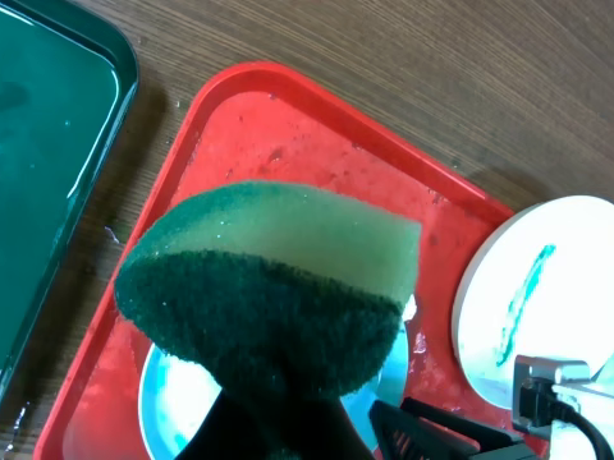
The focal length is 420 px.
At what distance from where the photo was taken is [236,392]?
7.3 cm

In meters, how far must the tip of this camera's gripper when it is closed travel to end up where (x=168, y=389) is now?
0.189

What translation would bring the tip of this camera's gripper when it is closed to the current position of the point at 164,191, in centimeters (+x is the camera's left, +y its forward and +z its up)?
(7.5, 13.9, 5.6)

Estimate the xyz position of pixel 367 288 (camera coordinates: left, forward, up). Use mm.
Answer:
(-10, 69, -10)

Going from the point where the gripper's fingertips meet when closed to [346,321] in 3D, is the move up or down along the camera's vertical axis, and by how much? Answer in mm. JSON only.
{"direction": "up", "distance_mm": 19}

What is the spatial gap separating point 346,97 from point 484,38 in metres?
0.128

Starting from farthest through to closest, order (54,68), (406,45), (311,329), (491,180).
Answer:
(491,180) → (406,45) → (54,68) → (311,329)

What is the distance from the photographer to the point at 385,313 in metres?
0.069

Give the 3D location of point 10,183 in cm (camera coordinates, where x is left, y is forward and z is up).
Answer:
(15.7, 20.9, 2.5)

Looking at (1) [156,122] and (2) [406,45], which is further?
(2) [406,45]

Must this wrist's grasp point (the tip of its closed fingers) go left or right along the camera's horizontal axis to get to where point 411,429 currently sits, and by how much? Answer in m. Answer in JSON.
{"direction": "right", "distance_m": 0.069}

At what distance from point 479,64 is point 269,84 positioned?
6.86 inches

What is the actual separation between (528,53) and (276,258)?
35.9cm

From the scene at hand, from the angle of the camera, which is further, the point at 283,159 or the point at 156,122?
the point at 283,159

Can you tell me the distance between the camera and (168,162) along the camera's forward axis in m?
0.227

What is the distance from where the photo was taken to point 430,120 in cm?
31.3

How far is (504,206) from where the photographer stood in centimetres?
33.2

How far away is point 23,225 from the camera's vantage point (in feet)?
0.702

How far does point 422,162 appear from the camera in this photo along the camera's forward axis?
11.62 inches

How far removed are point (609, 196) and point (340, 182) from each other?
11.22 inches

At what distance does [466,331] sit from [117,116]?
293mm

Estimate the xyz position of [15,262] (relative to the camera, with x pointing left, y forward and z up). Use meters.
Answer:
(0.158, 0.215, -0.018)

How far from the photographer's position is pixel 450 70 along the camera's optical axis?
1.033 feet

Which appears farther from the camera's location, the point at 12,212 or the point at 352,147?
the point at 352,147

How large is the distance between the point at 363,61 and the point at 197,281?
0.836 ft

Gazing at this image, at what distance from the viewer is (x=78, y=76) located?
0.707 ft

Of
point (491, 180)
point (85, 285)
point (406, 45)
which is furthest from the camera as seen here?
point (491, 180)
